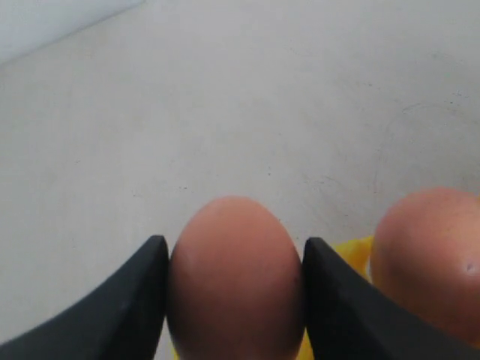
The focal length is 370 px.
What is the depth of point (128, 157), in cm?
29.4
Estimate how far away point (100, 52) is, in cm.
45.7
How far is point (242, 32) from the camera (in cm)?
38.9
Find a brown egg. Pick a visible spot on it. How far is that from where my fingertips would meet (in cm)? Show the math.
Where the fingertips would meet: at (237, 262), depth: about 12.0 cm
Brown egg: at (235, 305), depth: about 9.0 cm
Forward = object depth - fingertip depth = 9.0 - 12.0 = -3.0 cm
Right of the fingertips: about 0.0 cm
Down from the fingertips: about 0.2 cm
Distance = sqrt(forward^2 + right^2 + down^2) = sqrt((-3.0)^2 + 0.0^2 + 0.2^2) = 3.0 cm
